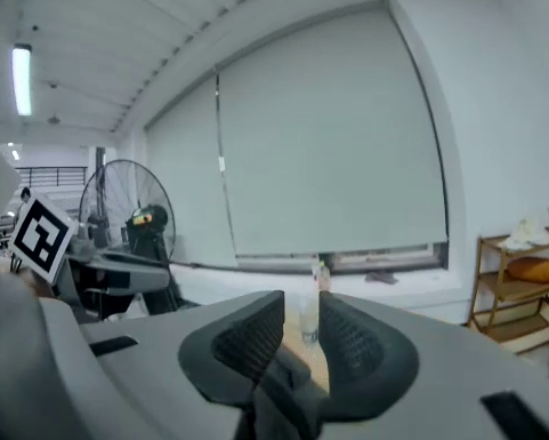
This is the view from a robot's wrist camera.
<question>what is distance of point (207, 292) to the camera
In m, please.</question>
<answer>2.065</answer>
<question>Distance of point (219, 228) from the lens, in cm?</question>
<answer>204.2</answer>
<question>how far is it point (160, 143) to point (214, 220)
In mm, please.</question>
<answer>1837</answer>
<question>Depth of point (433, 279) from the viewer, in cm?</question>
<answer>97.3</answer>
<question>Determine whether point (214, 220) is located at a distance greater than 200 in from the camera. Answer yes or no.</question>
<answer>No.</answer>
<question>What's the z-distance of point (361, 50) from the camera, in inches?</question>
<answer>39.8</answer>
